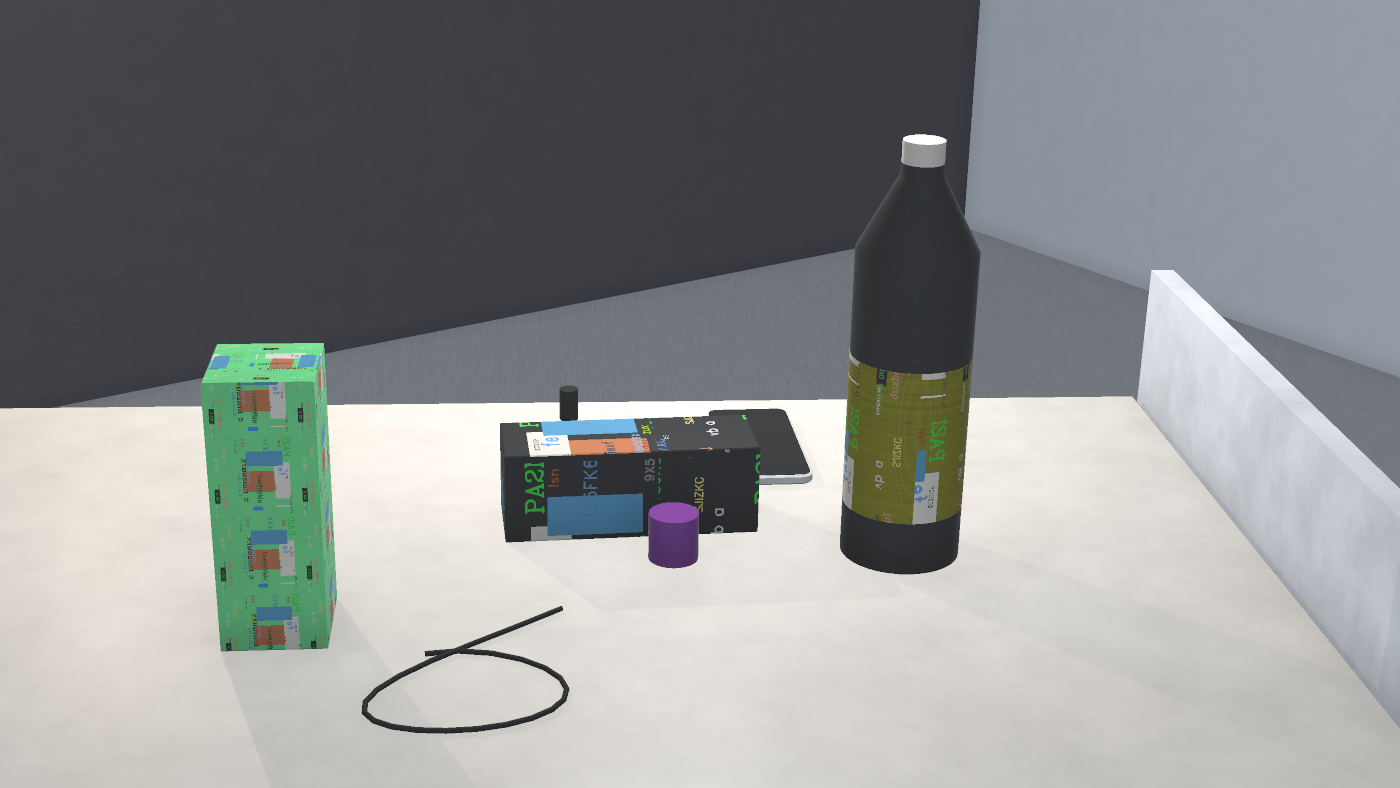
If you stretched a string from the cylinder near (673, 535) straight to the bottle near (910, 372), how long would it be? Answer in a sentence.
As the crow flies, the cylinder near (673, 535) to the bottle near (910, 372) is 21 cm.
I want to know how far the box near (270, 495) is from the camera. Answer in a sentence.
The depth of the box near (270, 495) is 124 cm.
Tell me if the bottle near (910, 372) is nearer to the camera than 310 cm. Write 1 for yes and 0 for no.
1
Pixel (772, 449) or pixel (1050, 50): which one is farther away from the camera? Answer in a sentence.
Looking at pixel (772, 449) and pixel (1050, 50), the one further back is pixel (1050, 50).
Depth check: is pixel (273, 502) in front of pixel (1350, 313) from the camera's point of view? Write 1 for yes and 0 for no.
1
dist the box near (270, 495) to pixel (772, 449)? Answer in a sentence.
The real-world distance between the box near (270, 495) and pixel (772, 449) is approximately 49 cm.
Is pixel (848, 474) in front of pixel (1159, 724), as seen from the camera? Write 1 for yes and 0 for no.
0
